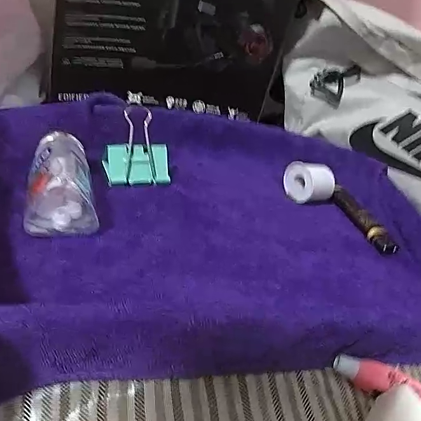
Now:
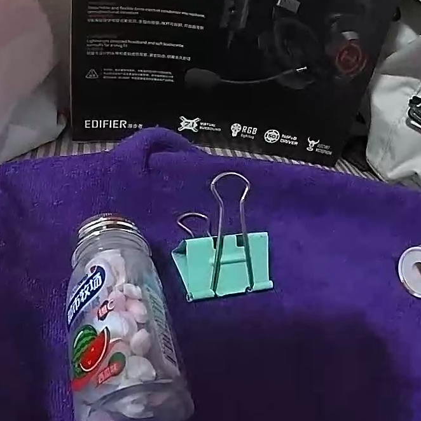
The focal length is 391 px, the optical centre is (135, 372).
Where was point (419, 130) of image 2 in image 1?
[321, 98]
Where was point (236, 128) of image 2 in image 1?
[170, 100]
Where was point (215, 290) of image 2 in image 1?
[128, 179]
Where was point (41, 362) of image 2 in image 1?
[9, 206]
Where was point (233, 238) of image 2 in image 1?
[140, 147]
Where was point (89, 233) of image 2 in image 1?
[47, 139]
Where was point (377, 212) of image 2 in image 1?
[270, 149]
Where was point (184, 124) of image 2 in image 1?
[130, 98]
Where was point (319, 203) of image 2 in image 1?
[219, 140]
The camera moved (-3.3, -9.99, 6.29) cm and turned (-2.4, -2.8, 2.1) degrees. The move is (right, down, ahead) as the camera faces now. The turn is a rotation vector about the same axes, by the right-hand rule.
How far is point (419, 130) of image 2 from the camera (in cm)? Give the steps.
Same point in image 1: (321, 98)
Lens distortion: too large to triangulate
Depth ≈ 19.4 cm
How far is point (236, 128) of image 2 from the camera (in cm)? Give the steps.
Same point in image 1: (170, 100)
Lens distortion: too large to triangulate
Depth ≈ 23.2 cm
